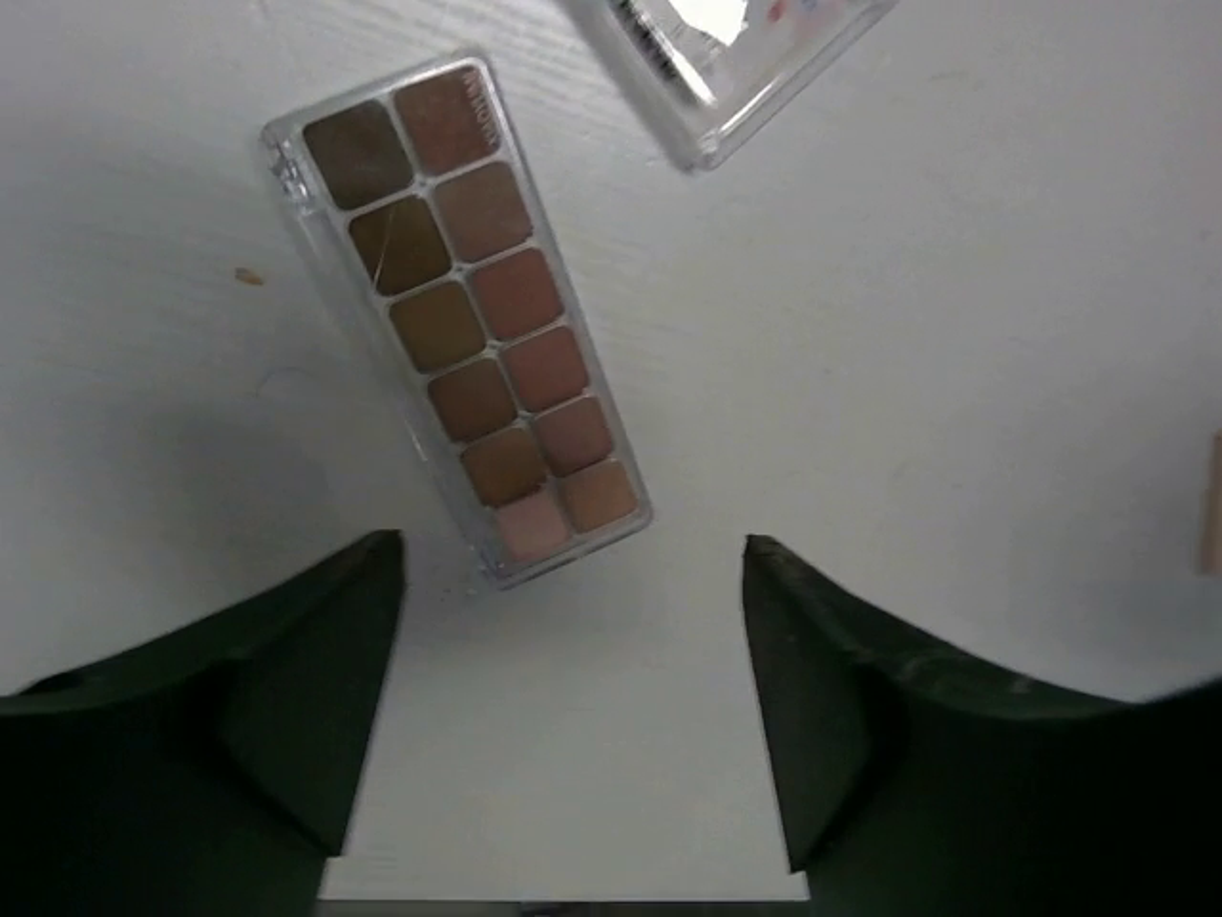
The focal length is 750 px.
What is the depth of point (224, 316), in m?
0.174
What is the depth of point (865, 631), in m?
0.093
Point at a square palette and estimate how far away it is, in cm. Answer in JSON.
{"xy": [413, 205], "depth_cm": 17.3}
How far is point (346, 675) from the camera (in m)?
0.118
